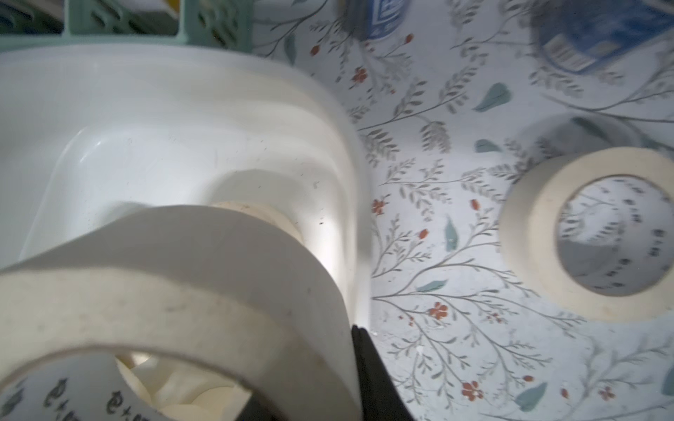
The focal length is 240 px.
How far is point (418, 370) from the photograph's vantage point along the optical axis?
0.226 metres

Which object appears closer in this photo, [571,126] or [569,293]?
[569,293]

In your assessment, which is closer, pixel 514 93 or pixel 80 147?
pixel 514 93

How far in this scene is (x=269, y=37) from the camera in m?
0.229

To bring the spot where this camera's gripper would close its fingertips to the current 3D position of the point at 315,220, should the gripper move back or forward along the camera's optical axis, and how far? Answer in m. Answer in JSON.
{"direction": "forward", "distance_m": 0.135}

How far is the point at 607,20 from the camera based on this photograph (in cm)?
15.7

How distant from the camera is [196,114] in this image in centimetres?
23.7

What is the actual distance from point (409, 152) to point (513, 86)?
0.101m

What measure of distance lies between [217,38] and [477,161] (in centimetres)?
23.6

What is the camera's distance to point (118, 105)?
0.238 meters

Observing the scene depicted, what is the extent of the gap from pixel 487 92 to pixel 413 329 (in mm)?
213

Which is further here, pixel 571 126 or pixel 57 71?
pixel 571 126

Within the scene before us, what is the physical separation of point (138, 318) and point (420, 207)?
21.3cm

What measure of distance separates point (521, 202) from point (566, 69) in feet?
0.362

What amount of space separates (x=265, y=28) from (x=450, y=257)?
0.268 meters

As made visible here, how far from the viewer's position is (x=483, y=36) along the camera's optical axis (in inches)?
8.13

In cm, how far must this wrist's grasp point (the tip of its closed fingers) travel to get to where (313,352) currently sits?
4.7

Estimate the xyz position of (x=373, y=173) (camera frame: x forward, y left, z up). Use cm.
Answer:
(22.3, -4.4, 2.9)

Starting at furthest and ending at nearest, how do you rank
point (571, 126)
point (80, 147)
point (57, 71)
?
1. point (80, 147)
2. point (571, 126)
3. point (57, 71)

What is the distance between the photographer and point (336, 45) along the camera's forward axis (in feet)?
0.728

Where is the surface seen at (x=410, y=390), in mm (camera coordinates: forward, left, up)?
(228, -81, -166)

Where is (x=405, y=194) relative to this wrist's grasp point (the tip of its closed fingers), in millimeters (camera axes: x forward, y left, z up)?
(125, -73, 61)

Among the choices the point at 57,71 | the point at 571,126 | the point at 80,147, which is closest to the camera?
the point at 57,71

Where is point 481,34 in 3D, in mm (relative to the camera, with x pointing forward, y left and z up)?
(207, -136, 140)

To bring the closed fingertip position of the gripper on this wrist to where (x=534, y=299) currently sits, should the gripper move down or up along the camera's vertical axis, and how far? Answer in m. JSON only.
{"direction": "down", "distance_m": 0.027}

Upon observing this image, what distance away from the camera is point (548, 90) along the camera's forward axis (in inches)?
7.97

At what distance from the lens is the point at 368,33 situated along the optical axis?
20.6cm
